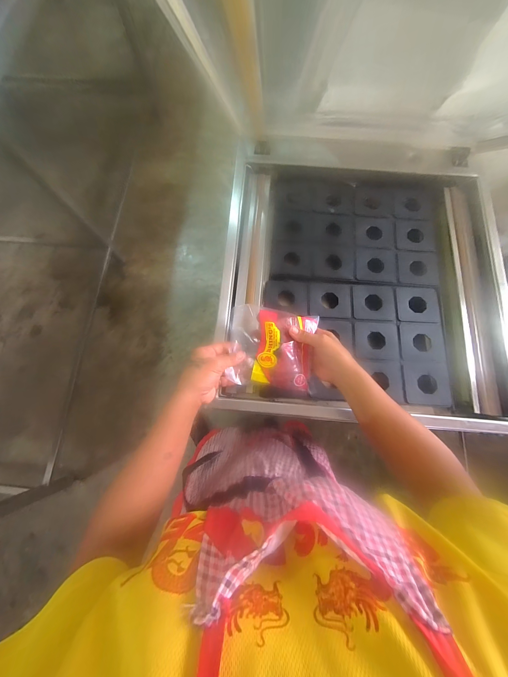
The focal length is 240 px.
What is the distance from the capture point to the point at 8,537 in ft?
3.594

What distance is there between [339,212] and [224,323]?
39.4cm

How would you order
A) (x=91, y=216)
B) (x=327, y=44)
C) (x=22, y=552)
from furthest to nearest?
(x=91, y=216) > (x=22, y=552) > (x=327, y=44)

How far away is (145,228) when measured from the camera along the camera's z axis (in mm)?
1545

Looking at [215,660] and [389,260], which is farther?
[389,260]

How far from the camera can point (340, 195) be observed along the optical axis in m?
0.588

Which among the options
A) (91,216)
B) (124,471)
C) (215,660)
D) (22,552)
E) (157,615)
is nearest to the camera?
(215,660)

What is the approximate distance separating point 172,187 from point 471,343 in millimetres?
1911

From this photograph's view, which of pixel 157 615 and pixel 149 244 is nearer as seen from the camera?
pixel 157 615

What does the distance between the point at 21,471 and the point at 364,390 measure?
162.5 cm

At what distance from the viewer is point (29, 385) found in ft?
4.330

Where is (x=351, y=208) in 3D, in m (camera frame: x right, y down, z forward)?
(0.232, -0.312, 0.577)

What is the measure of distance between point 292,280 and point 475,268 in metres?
0.391

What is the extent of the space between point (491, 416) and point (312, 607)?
19.30 inches

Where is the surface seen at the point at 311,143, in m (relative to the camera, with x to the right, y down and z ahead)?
(0.137, -0.464, 0.575)

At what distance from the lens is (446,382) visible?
0.483 metres

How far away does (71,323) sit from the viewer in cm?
141.5

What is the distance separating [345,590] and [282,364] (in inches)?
10.48

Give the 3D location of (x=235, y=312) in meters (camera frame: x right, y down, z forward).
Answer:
(-0.038, -0.052, 0.490)

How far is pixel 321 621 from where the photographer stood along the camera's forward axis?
15.7 centimetres

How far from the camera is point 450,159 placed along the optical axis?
0.562 m

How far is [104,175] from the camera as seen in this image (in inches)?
71.45

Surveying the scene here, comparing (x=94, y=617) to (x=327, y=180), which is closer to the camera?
(x=94, y=617)
